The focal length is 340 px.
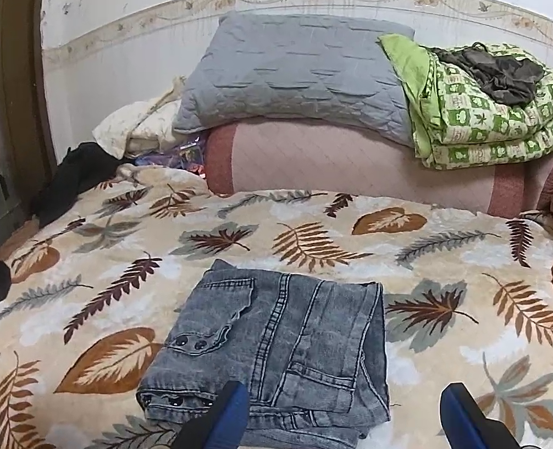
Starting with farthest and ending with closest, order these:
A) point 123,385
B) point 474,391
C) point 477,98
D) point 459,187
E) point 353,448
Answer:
point 459,187, point 477,98, point 123,385, point 474,391, point 353,448

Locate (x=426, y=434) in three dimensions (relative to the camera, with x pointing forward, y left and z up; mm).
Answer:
(251, -138, -197)

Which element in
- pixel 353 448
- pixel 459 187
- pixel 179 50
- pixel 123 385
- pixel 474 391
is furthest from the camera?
pixel 179 50

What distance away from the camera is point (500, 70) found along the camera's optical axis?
589mm

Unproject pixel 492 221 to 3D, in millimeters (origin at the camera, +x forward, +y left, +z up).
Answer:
(648, -477, 27)

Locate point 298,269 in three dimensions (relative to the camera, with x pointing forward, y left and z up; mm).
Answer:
(515, -34, -68)

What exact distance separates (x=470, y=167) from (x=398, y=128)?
187mm

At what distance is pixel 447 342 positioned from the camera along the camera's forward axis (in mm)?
355

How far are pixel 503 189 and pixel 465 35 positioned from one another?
49.8cm

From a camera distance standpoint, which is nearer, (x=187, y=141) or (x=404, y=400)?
(x=404, y=400)

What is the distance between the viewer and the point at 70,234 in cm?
63.4

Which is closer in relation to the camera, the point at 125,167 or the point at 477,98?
the point at 477,98

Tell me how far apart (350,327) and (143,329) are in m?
0.28

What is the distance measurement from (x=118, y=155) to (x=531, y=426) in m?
1.06

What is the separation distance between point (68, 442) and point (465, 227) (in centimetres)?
75.5

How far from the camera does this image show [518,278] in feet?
1.47

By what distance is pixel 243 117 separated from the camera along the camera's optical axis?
0.82 metres

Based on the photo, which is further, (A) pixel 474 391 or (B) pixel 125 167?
(B) pixel 125 167

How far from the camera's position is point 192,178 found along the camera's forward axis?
861 mm

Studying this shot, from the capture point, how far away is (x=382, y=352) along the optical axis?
1.034 feet

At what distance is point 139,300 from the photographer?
1.559ft

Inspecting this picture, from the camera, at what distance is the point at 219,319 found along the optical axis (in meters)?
0.37

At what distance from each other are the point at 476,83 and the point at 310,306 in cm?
60.7
